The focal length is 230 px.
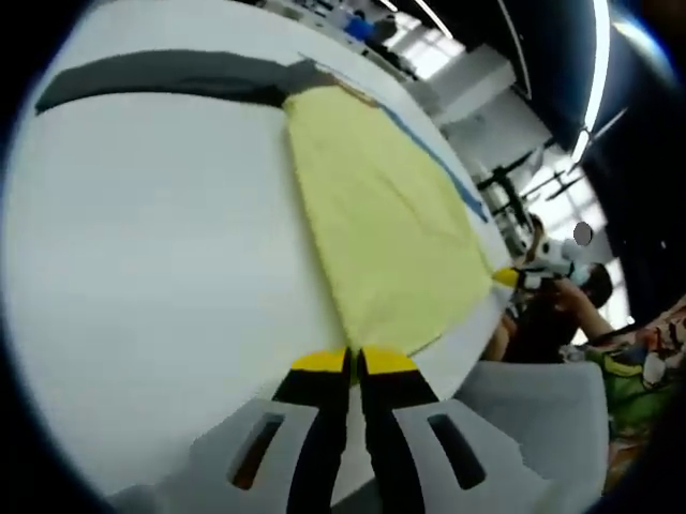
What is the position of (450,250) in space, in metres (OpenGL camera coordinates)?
(0.130, 0.002, -0.283)

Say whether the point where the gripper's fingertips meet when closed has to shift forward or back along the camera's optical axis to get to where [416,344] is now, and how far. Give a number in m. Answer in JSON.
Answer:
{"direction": "forward", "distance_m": 0.040}

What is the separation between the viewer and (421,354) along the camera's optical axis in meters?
0.17

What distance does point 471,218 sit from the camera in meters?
0.46

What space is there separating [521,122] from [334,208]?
5.12 metres

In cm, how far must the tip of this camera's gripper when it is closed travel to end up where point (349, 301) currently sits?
2.5

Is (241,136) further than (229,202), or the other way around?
(241,136)

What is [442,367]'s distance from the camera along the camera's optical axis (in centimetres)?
17.6

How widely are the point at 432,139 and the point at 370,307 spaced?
64.4cm

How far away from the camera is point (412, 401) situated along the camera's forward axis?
0.209 ft

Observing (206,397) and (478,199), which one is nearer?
(206,397)

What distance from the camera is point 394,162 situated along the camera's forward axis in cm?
28.5

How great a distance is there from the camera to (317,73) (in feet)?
0.93

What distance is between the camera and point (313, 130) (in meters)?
0.20

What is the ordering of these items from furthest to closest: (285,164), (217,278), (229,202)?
(285,164) > (229,202) > (217,278)

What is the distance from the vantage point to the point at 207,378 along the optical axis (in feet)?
0.24

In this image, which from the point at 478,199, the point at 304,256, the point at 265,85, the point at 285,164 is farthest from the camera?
the point at 478,199

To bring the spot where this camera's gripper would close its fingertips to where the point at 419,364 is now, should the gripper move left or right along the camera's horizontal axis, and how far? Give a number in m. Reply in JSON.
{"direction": "right", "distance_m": 0.056}

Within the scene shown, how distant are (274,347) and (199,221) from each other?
0.252ft

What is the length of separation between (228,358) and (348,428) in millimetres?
79

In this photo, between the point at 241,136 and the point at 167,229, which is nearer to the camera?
the point at 167,229

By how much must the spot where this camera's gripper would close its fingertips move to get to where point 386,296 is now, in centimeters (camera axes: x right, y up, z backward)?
(2.7, 1.8, -4.0)

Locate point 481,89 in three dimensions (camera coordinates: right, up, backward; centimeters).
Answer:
(234.2, 293.8, -283.7)

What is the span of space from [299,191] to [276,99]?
12.6cm

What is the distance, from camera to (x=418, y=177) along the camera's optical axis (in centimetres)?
31.6

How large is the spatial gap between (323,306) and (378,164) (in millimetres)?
184

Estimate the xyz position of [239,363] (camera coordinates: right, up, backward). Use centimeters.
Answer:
(-5.2, -5.2, -8.6)
